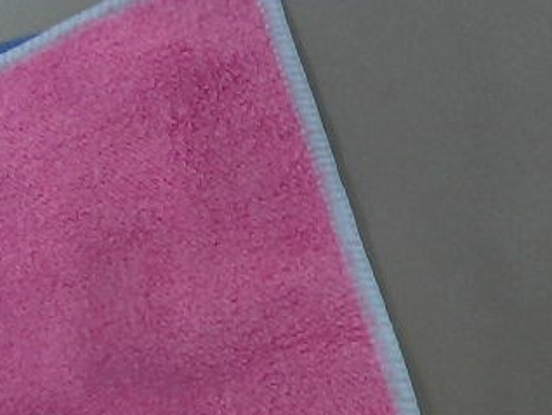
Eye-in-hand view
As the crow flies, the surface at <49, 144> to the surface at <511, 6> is 14.9 cm.
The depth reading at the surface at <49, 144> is 26.4 cm.
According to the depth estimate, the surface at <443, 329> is 21.2 cm from the camera.
